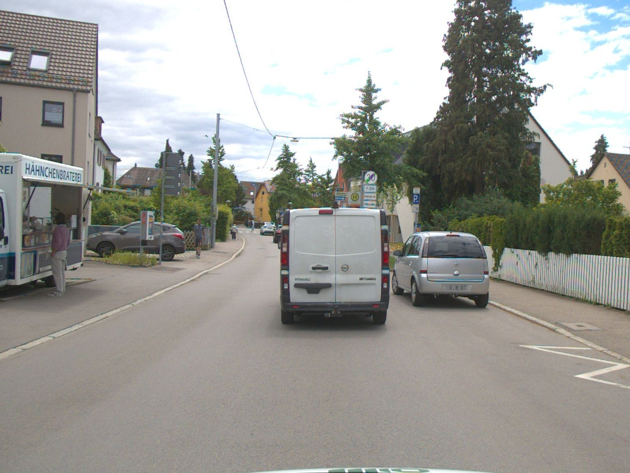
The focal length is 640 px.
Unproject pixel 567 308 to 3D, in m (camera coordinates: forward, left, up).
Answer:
(13.07, -5.27, -1.44)

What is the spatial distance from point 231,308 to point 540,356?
22.8ft

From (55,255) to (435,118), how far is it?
83.1ft

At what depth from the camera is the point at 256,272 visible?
2449cm

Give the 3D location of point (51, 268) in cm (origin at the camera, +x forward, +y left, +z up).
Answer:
(1430, 578, -67)

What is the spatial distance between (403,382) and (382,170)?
22742 millimetres

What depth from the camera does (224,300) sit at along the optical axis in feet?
48.7

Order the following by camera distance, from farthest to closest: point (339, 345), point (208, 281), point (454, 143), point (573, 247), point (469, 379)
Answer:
1. point (454, 143)
2. point (208, 281)
3. point (573, 247)
4. point (339, 345)
5. point (469, 379)

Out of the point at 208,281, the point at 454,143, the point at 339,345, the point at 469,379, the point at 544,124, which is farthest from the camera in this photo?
the point at 544,124

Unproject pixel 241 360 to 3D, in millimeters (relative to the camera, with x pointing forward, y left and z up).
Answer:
(7895, 895, -1453)

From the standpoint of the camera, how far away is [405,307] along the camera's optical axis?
1364 cm

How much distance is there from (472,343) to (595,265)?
6.61m

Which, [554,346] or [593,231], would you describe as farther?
[593,231]

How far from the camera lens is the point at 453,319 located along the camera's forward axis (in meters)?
11.9

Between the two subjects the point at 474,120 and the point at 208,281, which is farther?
the point at 474,120

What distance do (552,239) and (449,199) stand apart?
17.0 meters

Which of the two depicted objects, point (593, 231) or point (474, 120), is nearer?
point (593, 231)

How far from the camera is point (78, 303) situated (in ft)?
43.4

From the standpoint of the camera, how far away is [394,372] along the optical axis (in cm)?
715

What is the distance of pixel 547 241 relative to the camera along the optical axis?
17.0 metres

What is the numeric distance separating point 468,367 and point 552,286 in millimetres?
10326

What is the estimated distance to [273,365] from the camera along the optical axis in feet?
25.0

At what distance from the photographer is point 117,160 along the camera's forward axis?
75.0 metres
